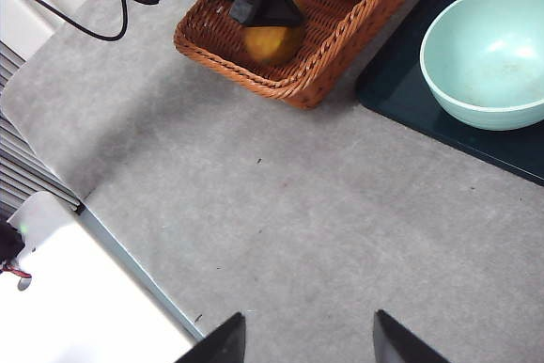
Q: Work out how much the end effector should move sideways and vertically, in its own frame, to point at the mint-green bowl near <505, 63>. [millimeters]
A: You'd move 164 mm to the right and 69 mm up.
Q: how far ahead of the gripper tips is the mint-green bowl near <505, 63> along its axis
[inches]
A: 10.8 in from the fingertips.
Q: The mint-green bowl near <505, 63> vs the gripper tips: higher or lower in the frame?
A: The mint-green bowl near <505, 63> is higher in the frame.
